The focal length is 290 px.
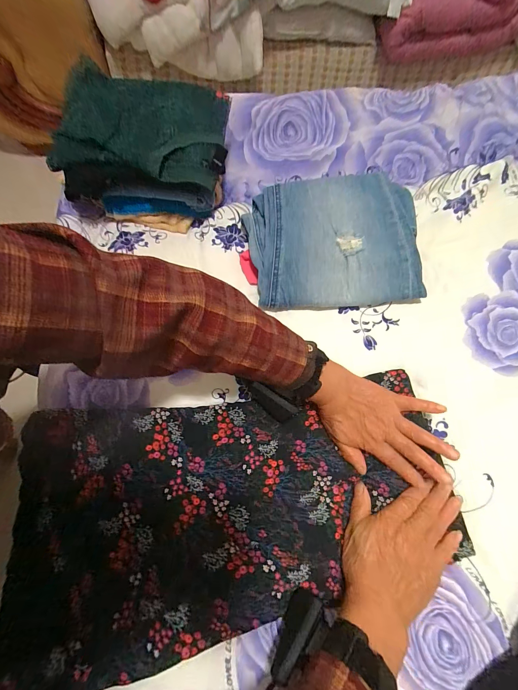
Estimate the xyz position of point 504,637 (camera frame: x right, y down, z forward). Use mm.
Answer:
(245, 291, 288)

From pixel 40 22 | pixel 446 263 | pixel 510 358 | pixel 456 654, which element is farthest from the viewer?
pixel 40 22

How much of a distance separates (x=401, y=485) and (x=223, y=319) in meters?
0.292

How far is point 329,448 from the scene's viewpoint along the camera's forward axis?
0.367 metres

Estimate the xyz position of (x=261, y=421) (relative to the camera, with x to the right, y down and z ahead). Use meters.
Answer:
(0.004, 0.100, 0.375)

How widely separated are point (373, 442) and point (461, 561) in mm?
156

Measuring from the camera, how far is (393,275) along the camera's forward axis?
0.420 meters

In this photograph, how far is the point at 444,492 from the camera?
1.117ft

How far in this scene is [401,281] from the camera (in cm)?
41.8

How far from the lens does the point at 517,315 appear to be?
1.394ft

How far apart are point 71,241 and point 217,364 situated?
0.515 ft

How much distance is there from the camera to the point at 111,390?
37.8cm

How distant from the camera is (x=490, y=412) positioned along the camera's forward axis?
379 mm

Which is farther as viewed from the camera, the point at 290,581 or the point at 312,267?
the point at 312,267

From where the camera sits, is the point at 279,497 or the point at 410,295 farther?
the point at 410,295

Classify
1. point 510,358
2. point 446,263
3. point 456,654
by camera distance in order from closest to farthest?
point 456,654 < point 510,358 < point 446,263

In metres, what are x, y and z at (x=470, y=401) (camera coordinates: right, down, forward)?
(0.281, 0.076, 0.384)

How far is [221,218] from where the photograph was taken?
1.627ft

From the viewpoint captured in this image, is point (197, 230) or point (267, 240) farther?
point (197, 230)

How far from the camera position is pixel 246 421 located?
0.369 m

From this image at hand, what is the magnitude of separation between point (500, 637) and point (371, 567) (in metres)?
0.147

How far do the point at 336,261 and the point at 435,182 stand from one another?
0.921 ft

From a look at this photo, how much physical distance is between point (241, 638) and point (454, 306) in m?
0.490
